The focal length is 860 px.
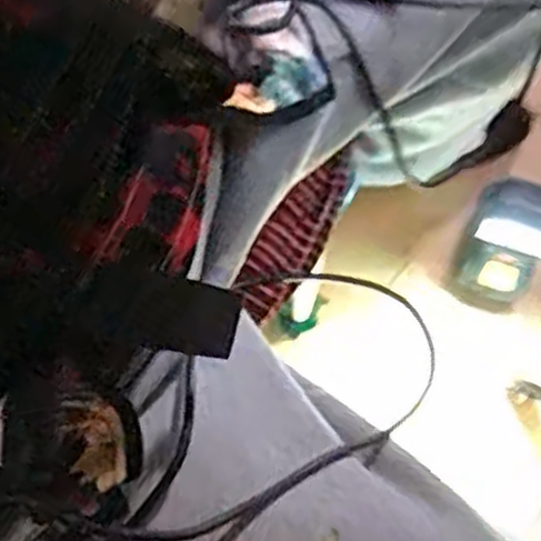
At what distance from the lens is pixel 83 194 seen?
0.288 meters

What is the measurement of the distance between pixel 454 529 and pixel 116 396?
0.610 ft

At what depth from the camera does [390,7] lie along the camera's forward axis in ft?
1.638

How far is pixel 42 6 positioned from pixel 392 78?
320 mm

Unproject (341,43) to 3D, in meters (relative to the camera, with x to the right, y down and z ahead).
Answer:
(0.038, -0.123, 0.479)

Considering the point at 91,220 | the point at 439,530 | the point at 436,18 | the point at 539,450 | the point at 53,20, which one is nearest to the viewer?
the point at 53,20

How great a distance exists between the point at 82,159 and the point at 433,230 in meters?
0.767

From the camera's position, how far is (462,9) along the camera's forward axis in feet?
1.661

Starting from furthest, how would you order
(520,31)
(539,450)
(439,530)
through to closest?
(539,450) > (520,31) > (439,530)

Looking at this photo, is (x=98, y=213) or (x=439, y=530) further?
(x=439, y=530)

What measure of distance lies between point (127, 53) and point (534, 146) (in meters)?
0.916

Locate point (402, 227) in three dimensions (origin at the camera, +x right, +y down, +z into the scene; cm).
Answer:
(15.3, -4.9, 100.8)

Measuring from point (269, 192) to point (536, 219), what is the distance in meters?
0.460

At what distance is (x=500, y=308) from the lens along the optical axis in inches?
38.81

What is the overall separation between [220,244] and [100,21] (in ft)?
0.606

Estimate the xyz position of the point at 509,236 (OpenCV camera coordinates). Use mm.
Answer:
(231, -33, 847)

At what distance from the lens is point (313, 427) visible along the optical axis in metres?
0.442

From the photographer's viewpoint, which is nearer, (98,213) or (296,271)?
(98,213)

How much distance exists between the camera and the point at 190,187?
367mm

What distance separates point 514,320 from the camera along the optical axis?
3.231ft

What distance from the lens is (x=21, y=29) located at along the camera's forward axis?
227 millimetres

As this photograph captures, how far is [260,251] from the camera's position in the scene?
20.49 inches

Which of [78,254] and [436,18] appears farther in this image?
[436,18]
